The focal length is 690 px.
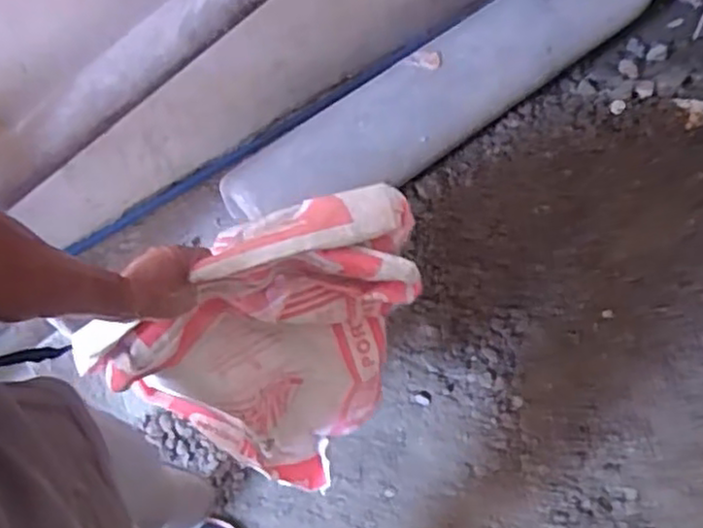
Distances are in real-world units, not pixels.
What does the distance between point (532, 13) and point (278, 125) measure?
2.046ft

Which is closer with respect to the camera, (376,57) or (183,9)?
(183,9)

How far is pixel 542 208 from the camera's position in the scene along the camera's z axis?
4.839ft

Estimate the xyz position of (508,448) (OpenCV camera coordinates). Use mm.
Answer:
(305, 359, 1349)

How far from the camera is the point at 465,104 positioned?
1432mm

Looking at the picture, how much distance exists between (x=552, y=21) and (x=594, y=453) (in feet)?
3.091

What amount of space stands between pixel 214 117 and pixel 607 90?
37.90 inches

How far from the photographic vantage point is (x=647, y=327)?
144.5 cm

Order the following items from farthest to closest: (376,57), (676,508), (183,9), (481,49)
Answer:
(376,57) > (481,49) > (676,508) > (183,9)

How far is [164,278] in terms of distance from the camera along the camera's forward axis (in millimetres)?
697

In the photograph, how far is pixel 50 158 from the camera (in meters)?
1.035

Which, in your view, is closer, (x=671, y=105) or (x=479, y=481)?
(x=479, y=481)

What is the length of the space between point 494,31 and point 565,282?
0.563 meters

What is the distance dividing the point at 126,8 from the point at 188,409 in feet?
2.024

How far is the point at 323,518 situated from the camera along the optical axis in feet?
4.282

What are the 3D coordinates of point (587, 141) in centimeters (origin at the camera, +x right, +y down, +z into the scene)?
(54.0, -28.0, 158.6)

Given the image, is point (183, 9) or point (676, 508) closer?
point (183, 9)

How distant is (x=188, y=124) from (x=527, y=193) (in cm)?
72.6

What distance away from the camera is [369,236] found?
2.632 feet

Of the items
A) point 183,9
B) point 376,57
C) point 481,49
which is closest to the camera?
point 183,9

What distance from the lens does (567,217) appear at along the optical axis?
1.489 m

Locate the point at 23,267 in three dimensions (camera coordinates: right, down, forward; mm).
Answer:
(-232, 2, 492)

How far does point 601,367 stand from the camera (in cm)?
140.8
